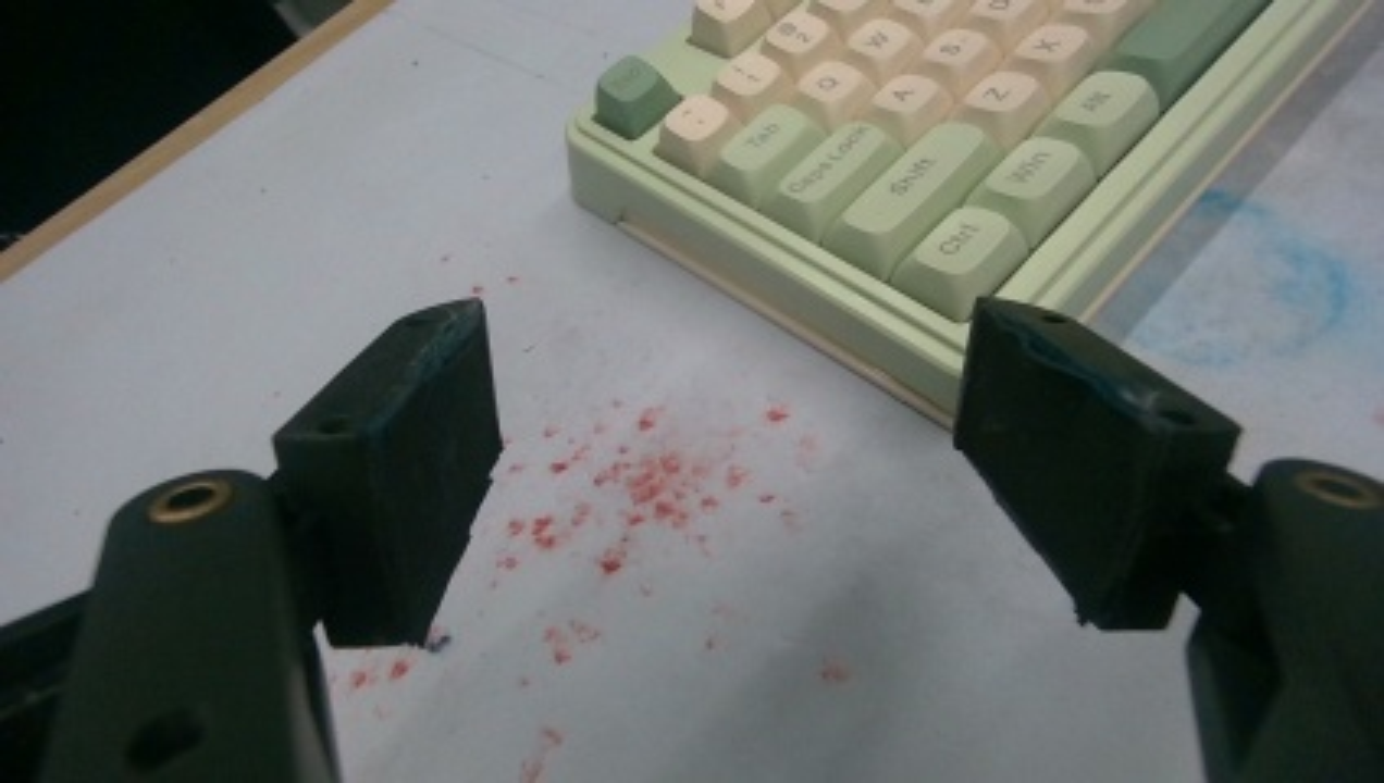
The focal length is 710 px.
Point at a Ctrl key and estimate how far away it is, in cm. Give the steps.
Position in the image: (967, 256)
Edge pixels: (923, 302), (1006, 219)
Apparent size = √((1006 - 923)² + (302 - 219)²) = 117 px
True size ≈ 2.3 cm
Depth = focal length · true size / apparent size = 710 · 2.3 / 117 = 14.0 cm
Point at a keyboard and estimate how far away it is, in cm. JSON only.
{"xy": [892, 158], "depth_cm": 16.1}
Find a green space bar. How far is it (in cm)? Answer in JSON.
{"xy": [1183, 34], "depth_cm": 15.3}
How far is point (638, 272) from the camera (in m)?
0.204
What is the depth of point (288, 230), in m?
0.273
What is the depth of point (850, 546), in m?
0.142
